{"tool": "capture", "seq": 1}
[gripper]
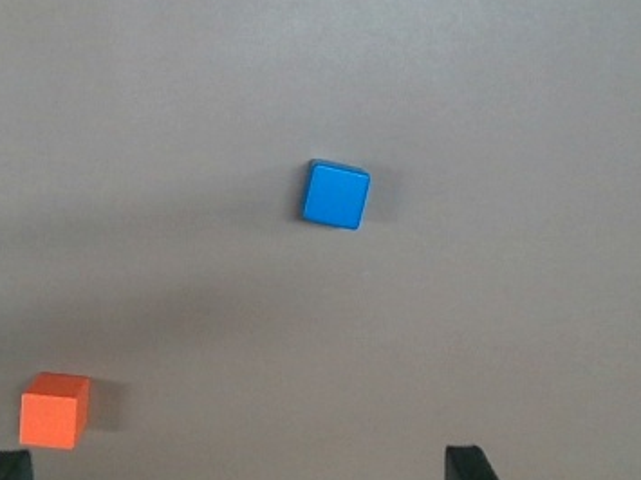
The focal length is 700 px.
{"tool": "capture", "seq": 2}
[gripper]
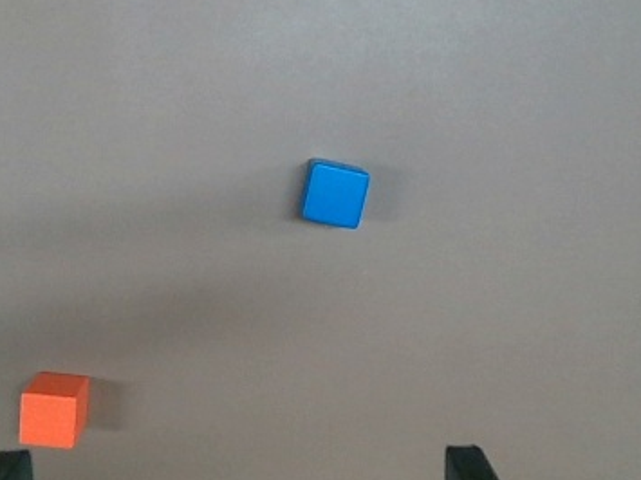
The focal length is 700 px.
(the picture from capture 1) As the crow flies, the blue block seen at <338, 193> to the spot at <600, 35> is 28.0 centimetres.
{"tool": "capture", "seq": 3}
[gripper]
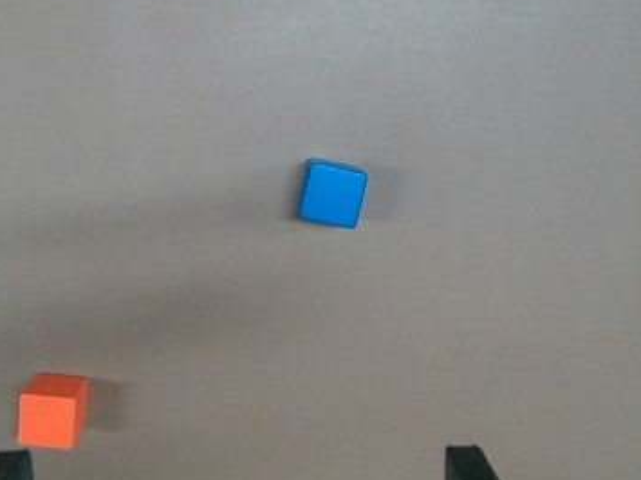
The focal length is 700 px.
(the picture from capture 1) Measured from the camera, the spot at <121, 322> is 66.0 centimetres away.
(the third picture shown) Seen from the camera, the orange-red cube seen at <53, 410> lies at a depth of 62.2 centimetres.
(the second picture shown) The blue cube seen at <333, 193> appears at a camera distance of 60.0 centimetres.
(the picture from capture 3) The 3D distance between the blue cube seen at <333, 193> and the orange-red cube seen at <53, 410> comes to 31.7 centimetres.
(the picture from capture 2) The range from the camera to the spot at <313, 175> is 60.0 centimetres.
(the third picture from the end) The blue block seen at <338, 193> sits 60.0 centimetres from the camera.
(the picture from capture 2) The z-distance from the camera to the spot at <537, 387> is 70.3 centimetres.
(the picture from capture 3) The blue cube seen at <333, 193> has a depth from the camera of 60.0 centimetres.
